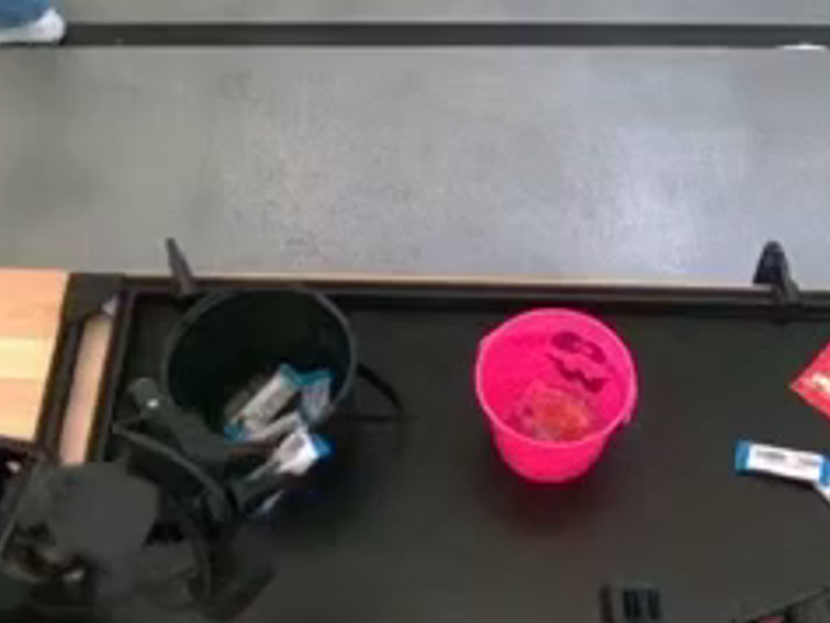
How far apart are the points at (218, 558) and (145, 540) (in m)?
0.055
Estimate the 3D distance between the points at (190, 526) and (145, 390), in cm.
10.8
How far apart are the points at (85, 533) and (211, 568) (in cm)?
13.1
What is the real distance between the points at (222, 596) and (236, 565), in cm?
3.4
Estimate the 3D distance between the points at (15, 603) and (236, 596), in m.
0.254
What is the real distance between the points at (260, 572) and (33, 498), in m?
0.166
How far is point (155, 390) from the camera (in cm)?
82.8
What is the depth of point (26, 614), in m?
0.932
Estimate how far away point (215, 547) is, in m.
0.783
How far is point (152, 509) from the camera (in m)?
0.770
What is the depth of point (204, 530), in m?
0.807
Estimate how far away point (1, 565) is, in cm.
76.4
